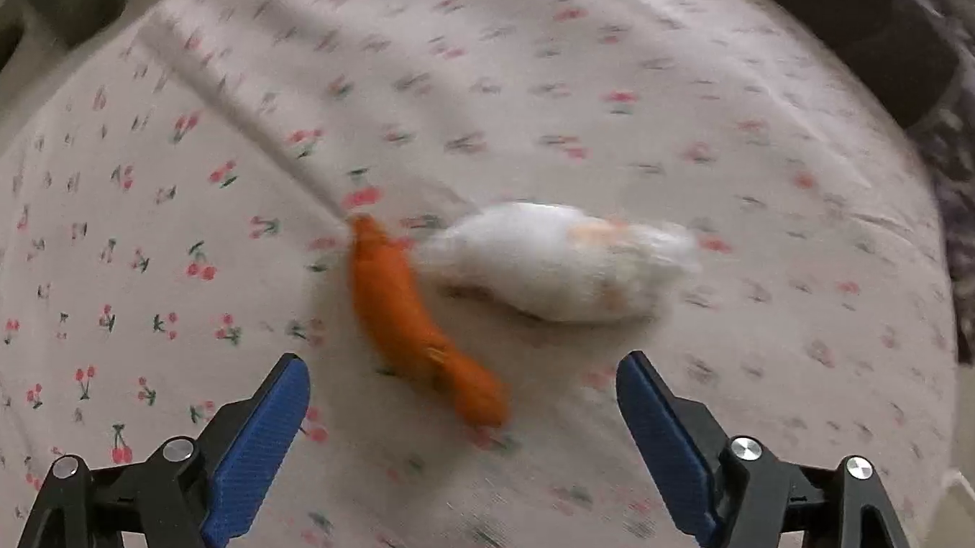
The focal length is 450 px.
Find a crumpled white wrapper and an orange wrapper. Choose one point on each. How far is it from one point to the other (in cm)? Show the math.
Crumpled white wrapper: pixel (564, 270), depth ≈ 13.2 cm
Orange wrapper: pixel (420, 329), depth ≈ 13.3 cm
Difference in the image plane ≈ 4.7 cm
Depth difference = 13.3 - 13.2 = 0.1 cm
Total distance = √(difference in the image plane² + depth difference²) = √(4.7² + 0.1²) = 4.7 cm
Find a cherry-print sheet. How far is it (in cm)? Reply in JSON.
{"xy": [106, 221], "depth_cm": 16.3}
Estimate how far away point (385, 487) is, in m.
0.130
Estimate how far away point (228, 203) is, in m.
0.169
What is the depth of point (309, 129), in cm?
18.1
